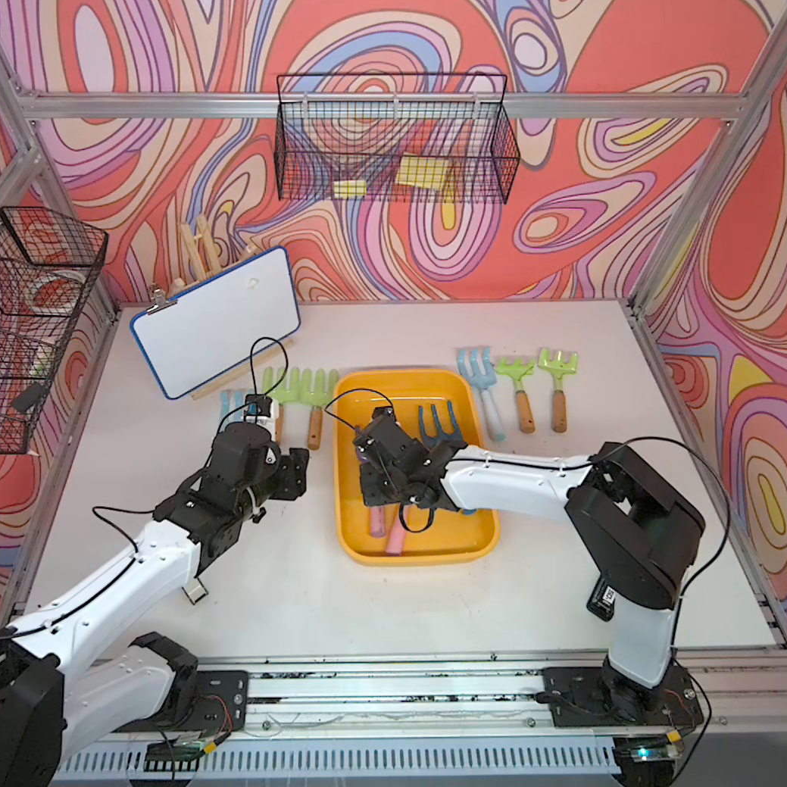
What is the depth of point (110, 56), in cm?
86.8
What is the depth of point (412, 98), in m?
0.89
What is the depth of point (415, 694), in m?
0.76
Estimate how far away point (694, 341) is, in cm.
107.8
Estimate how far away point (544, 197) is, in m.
1.07
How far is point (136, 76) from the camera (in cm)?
89.3
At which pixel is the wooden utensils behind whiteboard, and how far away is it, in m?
(196, 254), 0.907 m
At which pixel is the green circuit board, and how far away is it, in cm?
(182, 752), 71.8 cm
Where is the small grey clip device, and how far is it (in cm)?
(194, 589), 82.3 cm
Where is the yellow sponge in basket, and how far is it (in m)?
(429, 173), 0.914 m
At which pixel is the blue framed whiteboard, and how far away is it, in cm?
(204, 334), 66.5 cm
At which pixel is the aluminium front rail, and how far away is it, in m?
(473, 726), 0.739 m
